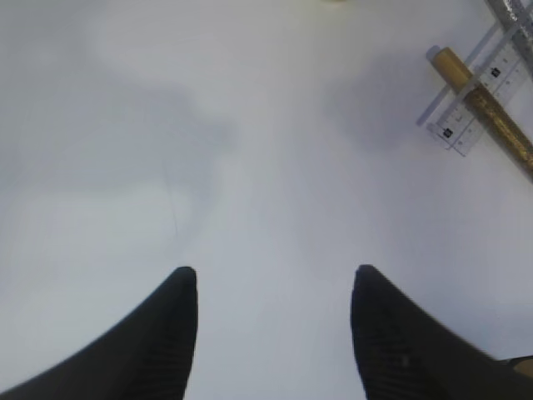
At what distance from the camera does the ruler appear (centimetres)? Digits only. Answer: 27.2
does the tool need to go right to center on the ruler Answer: yes
